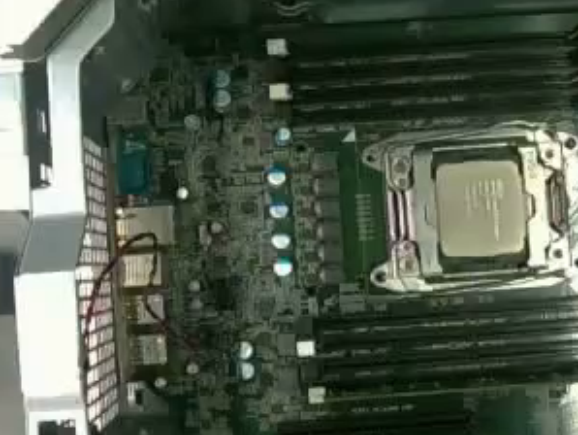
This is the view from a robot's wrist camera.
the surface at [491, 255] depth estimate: 13.9 inches.
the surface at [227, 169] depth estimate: 14.2 inches.
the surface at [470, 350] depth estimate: 14.0 inches.
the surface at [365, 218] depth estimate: 14.1 inches.
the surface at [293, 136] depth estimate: 14.2 inches.
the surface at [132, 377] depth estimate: 13.1 inches.
